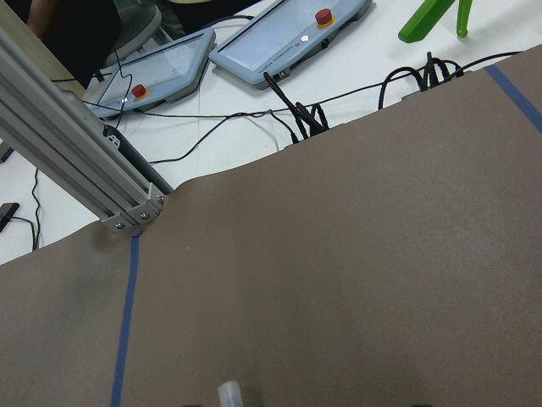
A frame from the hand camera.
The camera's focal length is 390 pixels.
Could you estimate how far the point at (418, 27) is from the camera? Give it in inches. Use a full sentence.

The camera is separated from the point at (418, 27) by 21.0 inches.

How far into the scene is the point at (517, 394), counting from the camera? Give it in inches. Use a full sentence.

The point at (517, 394) sits 8.7 inches from the camera.

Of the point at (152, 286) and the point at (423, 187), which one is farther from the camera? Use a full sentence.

For the point at (423, 187) versus the point at (152, 286), the deeper object is the point at (152, 286).

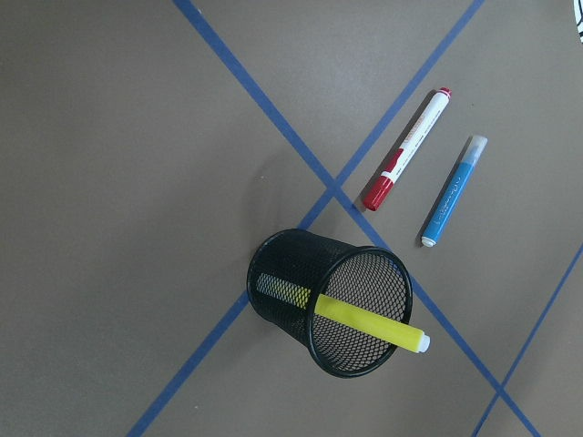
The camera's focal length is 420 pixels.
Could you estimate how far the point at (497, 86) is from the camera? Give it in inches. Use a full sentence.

The camera is separated from the point at (497, 86) by 18.4 inches.

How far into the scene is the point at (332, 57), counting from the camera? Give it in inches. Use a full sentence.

The point at (332, 57) sits 13.9 inches from the camera.

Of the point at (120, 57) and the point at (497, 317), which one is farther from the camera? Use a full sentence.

For the point at (497, 317) versus the point at (120, 57), the deeper object is the point at (497, 317).

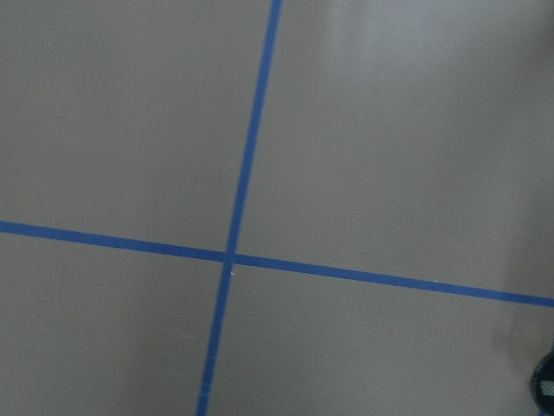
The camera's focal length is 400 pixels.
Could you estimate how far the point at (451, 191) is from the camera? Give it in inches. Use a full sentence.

The camera is separated from the point at (451, 191) by 17.3 inches.

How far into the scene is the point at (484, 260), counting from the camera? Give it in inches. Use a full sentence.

The point at (484, 260) sits 17.8 inches from the camera.

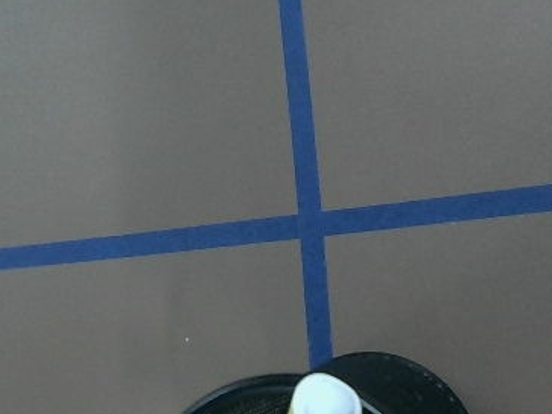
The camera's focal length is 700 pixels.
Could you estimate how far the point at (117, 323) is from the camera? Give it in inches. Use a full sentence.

The camera is separated from the point at (117, 323) by 12.2 inches.

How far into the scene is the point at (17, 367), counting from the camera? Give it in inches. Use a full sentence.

The point at (17, 367) sits 12.8 inches from the camera.

